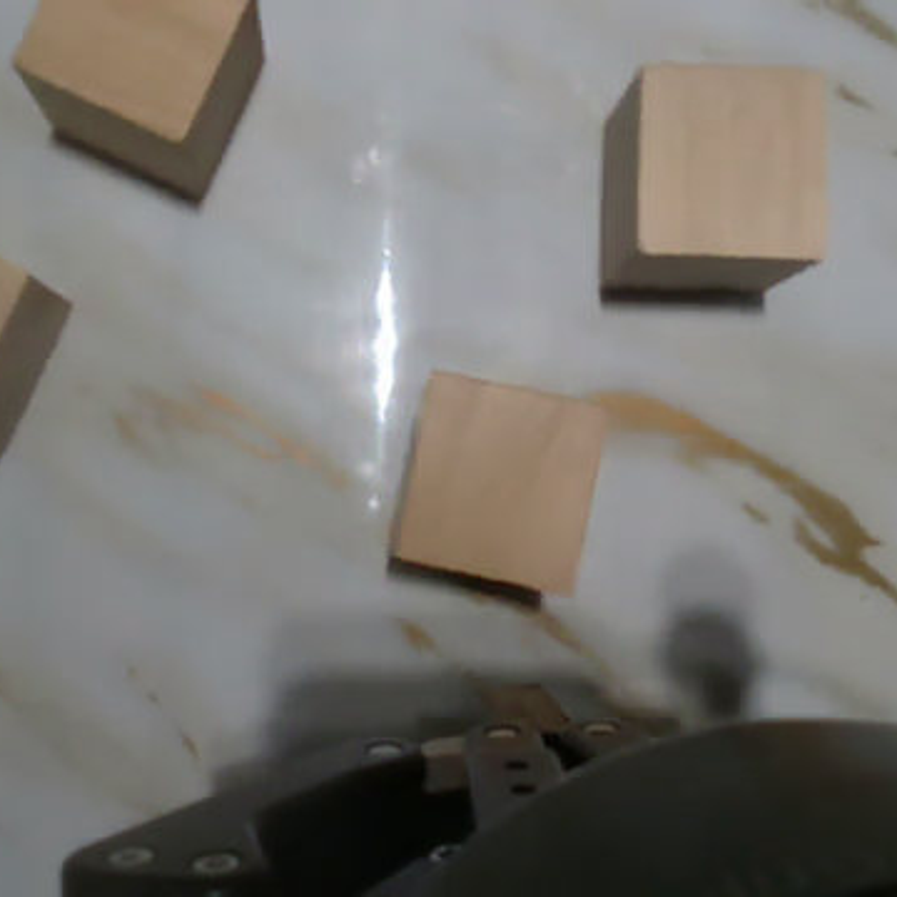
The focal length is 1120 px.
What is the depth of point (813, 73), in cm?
29.9
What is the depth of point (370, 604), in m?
0.341
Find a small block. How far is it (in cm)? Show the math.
Pixel: (497, 497)
Edges: (480, 576), (519, 391)
Apparent size = sqrt((519 - 480)**2 + (576 - 391)**2) = 189 px
Physical size ~ 5.0 cm
Distance from the camera = focal length * physical size / apparent size = 1120 * 5.0 / 189 = 29.6 cm
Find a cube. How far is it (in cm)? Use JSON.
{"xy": [138, 71], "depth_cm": 30.2}
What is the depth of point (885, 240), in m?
0.344
